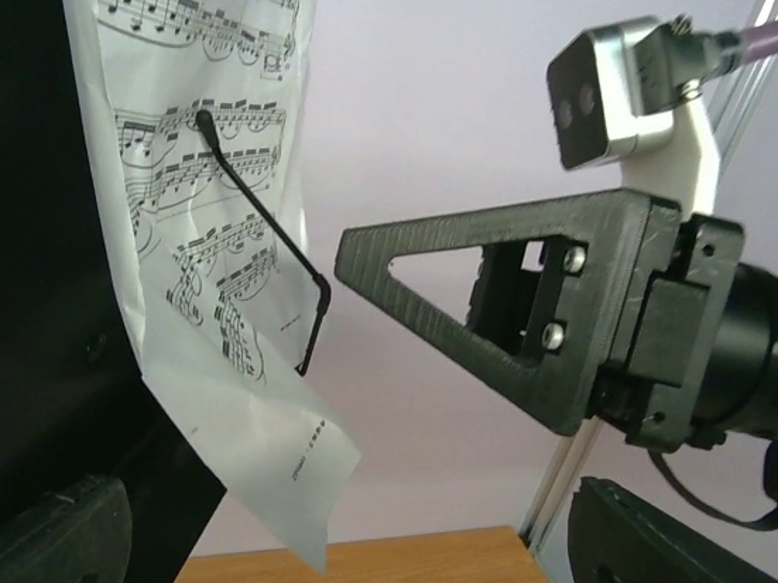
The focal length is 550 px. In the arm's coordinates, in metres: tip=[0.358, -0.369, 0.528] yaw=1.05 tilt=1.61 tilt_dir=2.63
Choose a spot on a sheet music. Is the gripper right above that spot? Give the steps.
Sheet music: pixel (223, 364)
Going straight down, the gripper lands: below the image
Error right in the image: about -0.031 m
Error up in the image: about 0.040 m
Image right, in the arm's axes = (cos(yaw), sin(yaw)) = (cos(1.05), sin(1.05)) = (0.498, 0.867)
Image up, in the arm's axes = (-sin(yaw), cos(yaw)) = (-0.867, 0.498)
Move = error right * image right + error up * image up = -0.031 * (0.498, 0.867) + 0.040 * (-0.867, 0.498) = (-0.050, -0.007) m
Target = tip + move = (0.358, -0.369) + (-0.050, -0.007) = (0.308, -0.376) m
Distance to move = sqrt((-0.050)^2 + (-0.007)^2) = 0.050 m
Lined up (within 0.02 m)? 0.050 >= 0.02, so no
